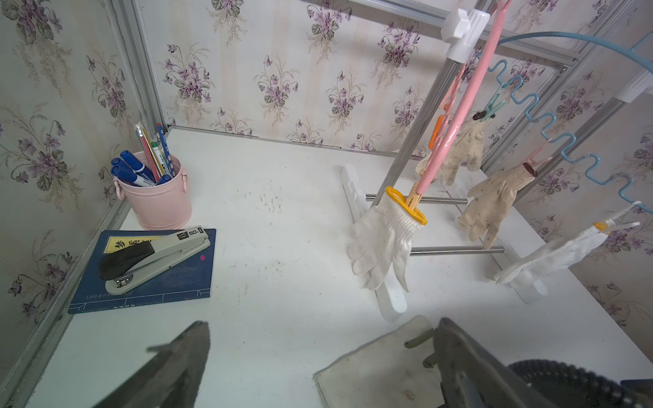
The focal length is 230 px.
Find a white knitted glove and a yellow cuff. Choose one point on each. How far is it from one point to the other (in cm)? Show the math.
White knitted glove: pixel (382, 233), depth ~ 39.3 cm
Yellow cuff: pixel (393, 193), depth ~ 34.6 cm
Offset across the image ~ 6.3 cm
Depth offset = 39.3 - 34.6 = 4.7 cm
Distance = sqrt(offset across the image**2 + depth offset**2) = sqrt(6.3**2 + 4.7**2) = 7.9 cm
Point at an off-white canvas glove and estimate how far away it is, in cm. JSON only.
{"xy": [466, 150], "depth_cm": 59.9}
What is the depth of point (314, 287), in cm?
43.8
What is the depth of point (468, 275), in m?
0.543
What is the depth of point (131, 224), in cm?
43.4
